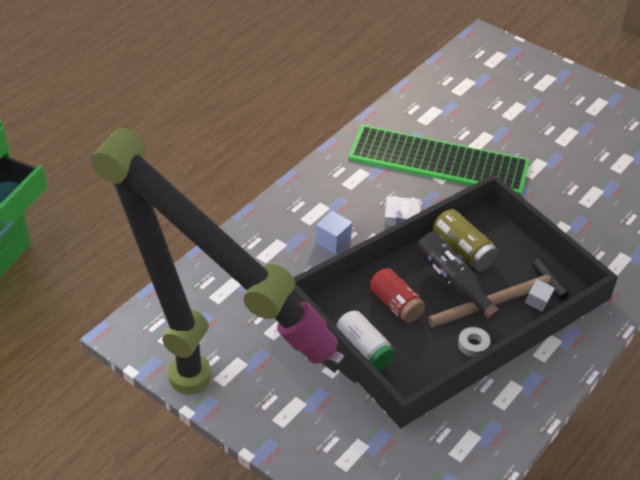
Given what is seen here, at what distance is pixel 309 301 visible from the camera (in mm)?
2344

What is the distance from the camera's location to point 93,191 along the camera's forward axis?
3.724 m

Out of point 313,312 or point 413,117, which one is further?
point 413,117

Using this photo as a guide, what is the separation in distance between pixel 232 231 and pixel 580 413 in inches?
47.30

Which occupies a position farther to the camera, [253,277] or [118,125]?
[118,125]

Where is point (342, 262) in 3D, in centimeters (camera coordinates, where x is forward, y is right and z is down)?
(244.6, 4.9, 4.9)

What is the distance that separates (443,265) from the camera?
242.0 centimetres

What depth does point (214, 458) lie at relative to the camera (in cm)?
300.7

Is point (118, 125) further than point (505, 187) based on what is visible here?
Yes

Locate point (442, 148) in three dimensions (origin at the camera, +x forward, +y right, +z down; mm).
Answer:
(2788, 307, -229)

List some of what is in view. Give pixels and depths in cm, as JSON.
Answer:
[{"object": "box", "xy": [400, 209], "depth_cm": 261.1}]

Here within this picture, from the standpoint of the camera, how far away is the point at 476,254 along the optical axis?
246.9 cm

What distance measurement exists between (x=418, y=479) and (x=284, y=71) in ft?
7.760

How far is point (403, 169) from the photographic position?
2737 millimetres

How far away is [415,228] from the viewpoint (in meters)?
2.545

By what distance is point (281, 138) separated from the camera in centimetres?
393.5

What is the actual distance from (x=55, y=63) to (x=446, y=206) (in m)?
2.169

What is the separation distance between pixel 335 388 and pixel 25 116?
7.078 ft
